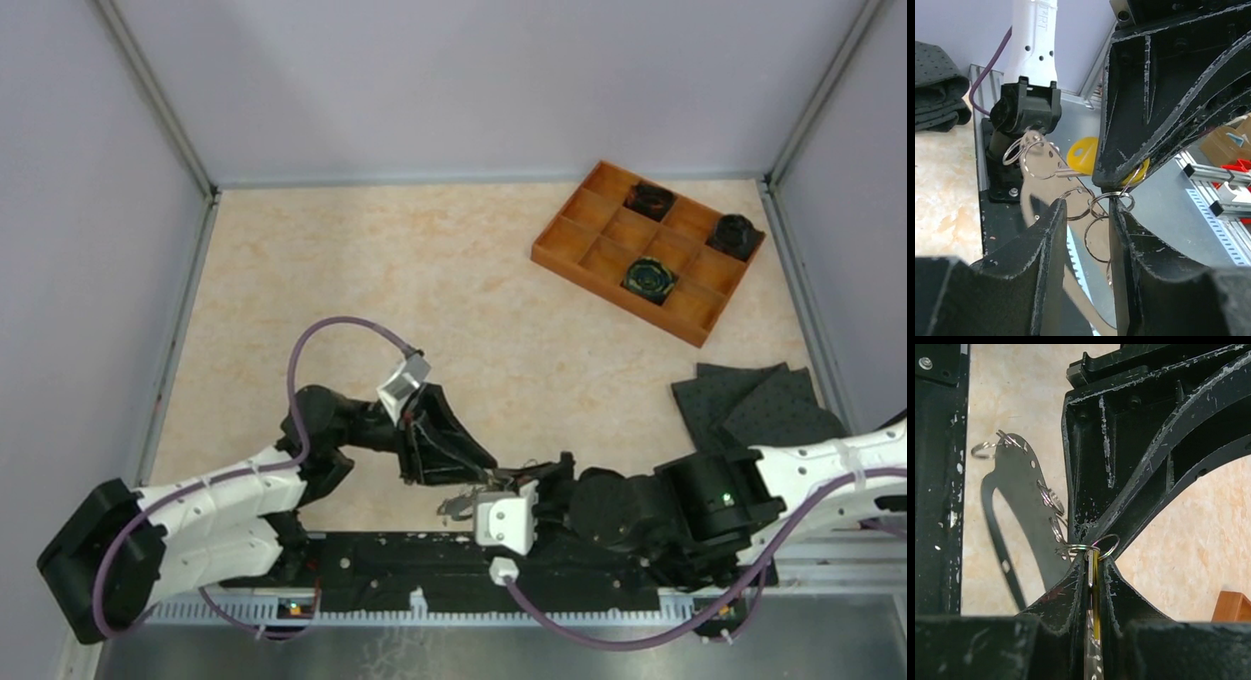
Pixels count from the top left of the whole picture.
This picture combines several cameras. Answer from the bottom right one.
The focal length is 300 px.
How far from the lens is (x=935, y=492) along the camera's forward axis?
349 mm

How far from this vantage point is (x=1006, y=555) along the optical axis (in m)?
0.384

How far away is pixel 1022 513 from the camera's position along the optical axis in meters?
0.402

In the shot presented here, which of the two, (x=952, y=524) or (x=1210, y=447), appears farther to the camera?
(x=952, y=524)

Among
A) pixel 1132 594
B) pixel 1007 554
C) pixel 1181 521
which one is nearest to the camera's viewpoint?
pixel 1132 594

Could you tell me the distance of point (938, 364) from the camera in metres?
0.362

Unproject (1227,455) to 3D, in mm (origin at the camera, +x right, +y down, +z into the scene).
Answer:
(84, -33, 170)

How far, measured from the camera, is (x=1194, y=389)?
5.59 inches

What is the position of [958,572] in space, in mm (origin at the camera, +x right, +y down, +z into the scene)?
(-140, 69, 352)

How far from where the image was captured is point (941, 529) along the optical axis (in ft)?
1.139

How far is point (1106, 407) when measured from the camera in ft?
0.517

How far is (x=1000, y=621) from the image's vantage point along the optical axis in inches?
1.36

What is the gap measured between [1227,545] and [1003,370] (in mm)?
553

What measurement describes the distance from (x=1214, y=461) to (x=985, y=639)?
0.552ft

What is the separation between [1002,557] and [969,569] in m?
0.040

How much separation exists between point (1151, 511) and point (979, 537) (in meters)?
0.261

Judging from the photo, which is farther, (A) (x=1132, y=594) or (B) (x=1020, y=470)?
(B) (x=1020, y=470)

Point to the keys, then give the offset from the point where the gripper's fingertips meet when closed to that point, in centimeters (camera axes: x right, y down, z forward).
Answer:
(1092, 576), offset (-0.3, 0.1, -4.0)
